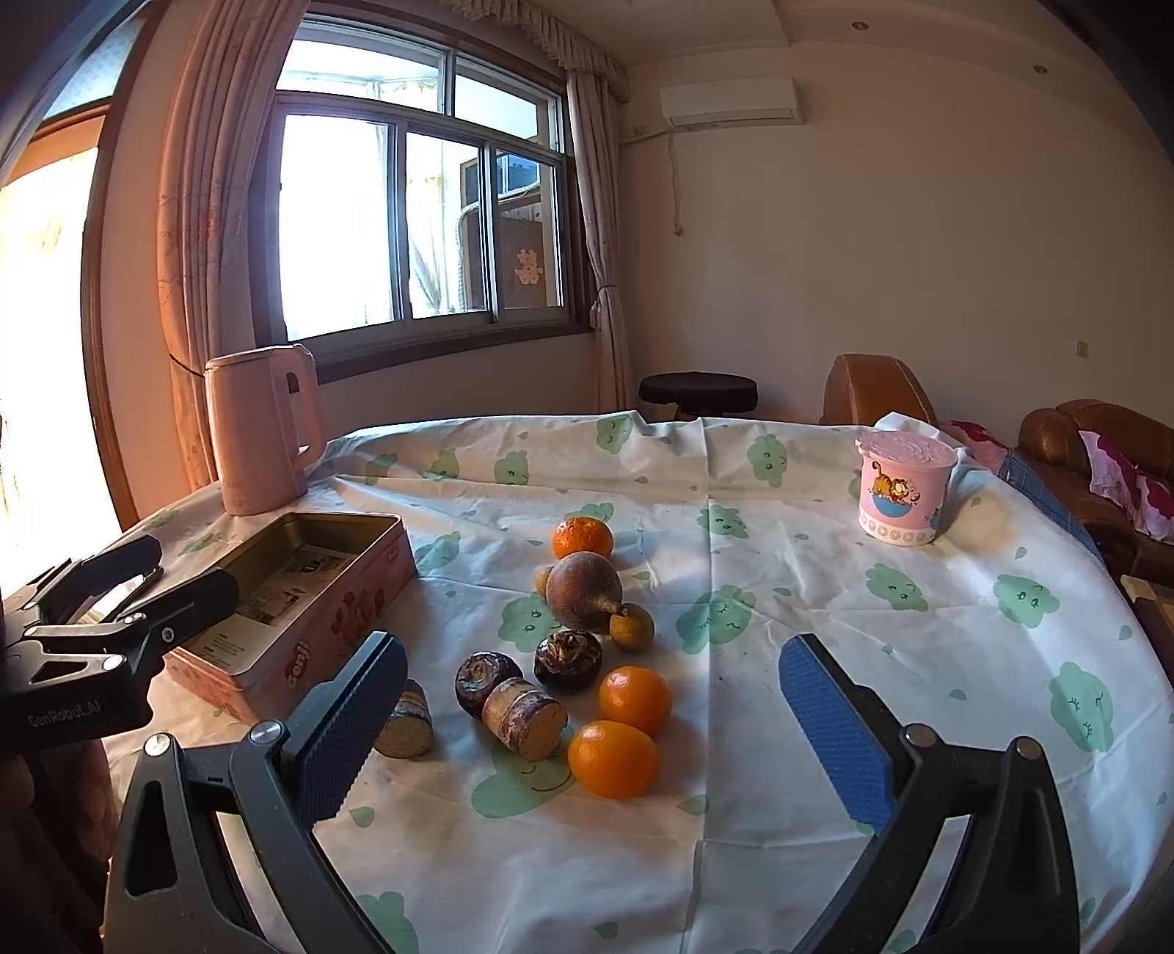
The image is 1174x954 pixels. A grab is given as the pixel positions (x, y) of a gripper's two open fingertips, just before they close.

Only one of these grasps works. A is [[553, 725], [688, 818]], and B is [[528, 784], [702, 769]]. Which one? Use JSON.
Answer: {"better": "B", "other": "blocked"}

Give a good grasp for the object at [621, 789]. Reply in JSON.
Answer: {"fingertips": [[560, 780], [668, 762]]}

